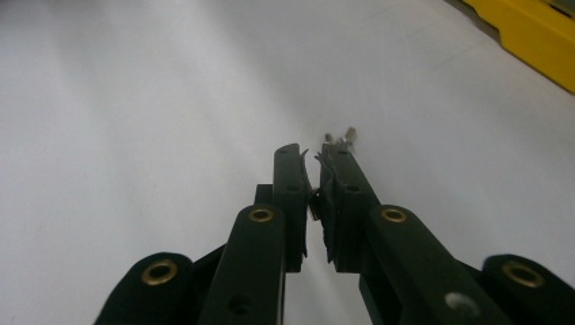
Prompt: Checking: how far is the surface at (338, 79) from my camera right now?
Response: 18.1 centimeters.

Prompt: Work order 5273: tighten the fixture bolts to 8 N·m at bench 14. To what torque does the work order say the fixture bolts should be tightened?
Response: The fixture bolts should be tightened to 8 N·m.

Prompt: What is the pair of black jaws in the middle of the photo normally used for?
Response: Picking up and holding things

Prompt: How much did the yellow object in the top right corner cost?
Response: The photo can't show what the yellow object cost.

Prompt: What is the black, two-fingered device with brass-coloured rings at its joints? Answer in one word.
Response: Gripper

